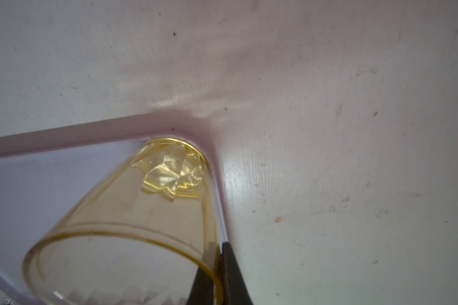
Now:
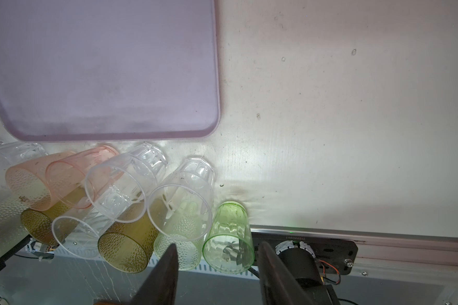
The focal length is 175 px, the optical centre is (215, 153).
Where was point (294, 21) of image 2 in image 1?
[313, 242]
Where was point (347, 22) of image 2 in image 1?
[368, 244]
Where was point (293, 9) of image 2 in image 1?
[312, 235]
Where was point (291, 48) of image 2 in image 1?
[310, 258]
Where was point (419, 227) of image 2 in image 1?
out of view
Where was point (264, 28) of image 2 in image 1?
[282, 245]
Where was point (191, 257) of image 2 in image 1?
out of view
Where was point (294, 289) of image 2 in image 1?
on the gripper
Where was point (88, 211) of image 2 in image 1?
out of view
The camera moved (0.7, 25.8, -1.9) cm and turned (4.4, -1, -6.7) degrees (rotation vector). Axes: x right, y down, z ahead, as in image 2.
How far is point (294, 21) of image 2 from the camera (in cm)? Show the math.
In image 1: (313, 242)
Lens distortion: small, but non-square pixels can throw off triangulation
Estimated depth: about 19.9 cm
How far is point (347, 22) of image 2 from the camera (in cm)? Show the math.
In image 1: (368, 244)
Lens distortion: small, but non-square pixels can throw off triangulation
Estimated depth: about 19.2 cm
